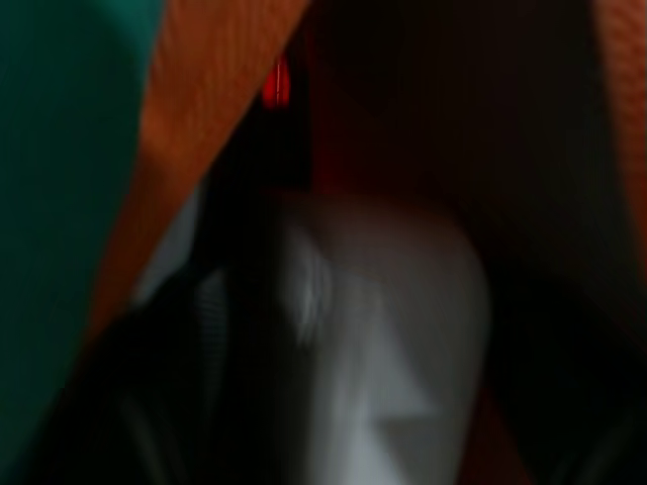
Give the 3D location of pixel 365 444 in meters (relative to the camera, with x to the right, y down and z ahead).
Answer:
(0.007, 0.035, 0.070)

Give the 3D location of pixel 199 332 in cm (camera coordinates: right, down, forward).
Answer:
(-2.2, 1.6, 7.2)

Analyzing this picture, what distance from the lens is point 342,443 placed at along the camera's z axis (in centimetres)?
7.0

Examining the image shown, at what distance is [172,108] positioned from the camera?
0.199ft

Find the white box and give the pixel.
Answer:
(394, 332)

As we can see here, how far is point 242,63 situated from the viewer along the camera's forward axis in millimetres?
60

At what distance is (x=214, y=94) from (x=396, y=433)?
0.065 metres

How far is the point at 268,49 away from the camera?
60mm

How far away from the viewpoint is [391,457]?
2.82 inches

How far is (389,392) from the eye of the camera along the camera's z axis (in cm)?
7.0

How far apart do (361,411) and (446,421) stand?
1.7cm

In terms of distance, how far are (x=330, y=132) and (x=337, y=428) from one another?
108 millimetres

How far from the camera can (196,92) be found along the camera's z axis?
6.0 cm

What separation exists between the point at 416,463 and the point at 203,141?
0.223 feet

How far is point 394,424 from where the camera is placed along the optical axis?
0.071m
